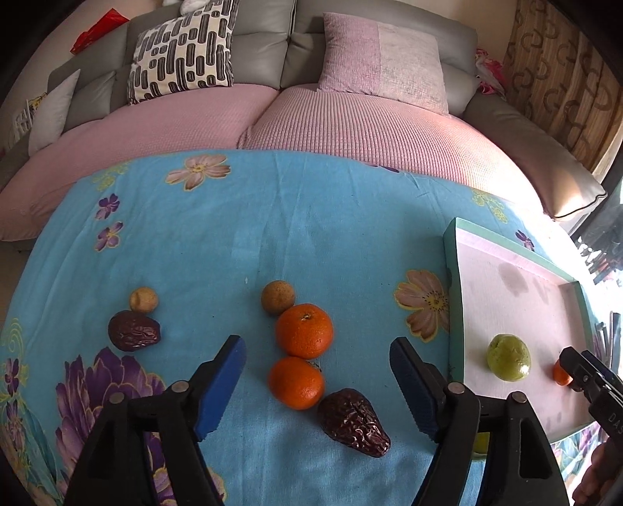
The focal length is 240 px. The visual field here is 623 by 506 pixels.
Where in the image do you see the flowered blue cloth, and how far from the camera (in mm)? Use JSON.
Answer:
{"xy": [241, 217], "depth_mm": 226}

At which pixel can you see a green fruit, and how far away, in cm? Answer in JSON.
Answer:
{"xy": [508, 356], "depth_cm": 13.7}

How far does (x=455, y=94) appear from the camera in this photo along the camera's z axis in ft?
1.960

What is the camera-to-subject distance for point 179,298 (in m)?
0.174

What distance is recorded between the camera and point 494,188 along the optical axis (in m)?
0.365

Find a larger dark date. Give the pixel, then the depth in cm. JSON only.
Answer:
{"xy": [353, 422], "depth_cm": 11.7}

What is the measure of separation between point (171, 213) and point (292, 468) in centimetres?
25.9

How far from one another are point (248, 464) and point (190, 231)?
8.18 inches

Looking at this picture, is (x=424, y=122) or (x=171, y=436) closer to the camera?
(x=171, y=436)

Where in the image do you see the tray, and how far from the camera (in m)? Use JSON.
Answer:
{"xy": [453, 280], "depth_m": 0.192}

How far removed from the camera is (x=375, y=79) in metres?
0.478

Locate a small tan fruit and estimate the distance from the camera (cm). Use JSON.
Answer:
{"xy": [143, 299], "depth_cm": 15.3}

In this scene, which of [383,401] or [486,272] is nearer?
[383,401]

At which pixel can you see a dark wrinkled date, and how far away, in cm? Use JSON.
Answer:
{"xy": [133, 331], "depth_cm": 13.1}

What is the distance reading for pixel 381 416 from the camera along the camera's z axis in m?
0.143

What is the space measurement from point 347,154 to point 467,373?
335mm

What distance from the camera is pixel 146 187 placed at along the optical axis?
237 mm

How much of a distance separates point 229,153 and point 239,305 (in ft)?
0.746

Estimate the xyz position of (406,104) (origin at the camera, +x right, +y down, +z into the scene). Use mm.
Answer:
(250, -469, 502)

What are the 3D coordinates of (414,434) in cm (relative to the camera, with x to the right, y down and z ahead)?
(7.2, 11.7, 13.5)

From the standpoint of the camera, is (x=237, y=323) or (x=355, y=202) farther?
(x=355, y=202)

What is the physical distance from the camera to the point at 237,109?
0.440 meters

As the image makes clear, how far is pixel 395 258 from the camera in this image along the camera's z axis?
22.1 cm
